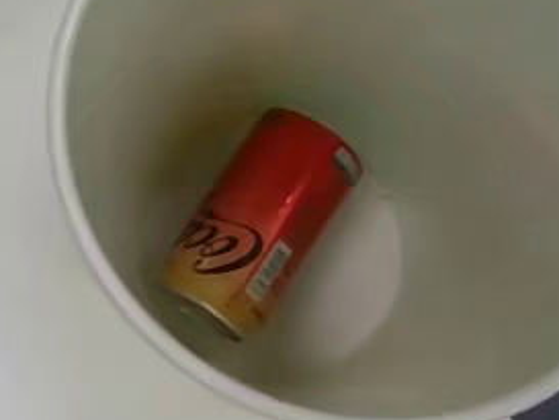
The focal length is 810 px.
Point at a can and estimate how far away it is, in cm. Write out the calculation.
Pixel: (265, 248)
Opposite edges: (201, 310), (324, 126)
Apparent span = sqrt((324 - 201)**2 + (310 - 126)**2) = 221 px
True span ~ 12.2 cm
Depth = focal length * true span / apparent span = 810 * 12.2 / 221 = 44.7 cm
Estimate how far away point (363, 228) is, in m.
0.484
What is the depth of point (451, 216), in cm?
42.9
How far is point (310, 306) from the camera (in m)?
0.476
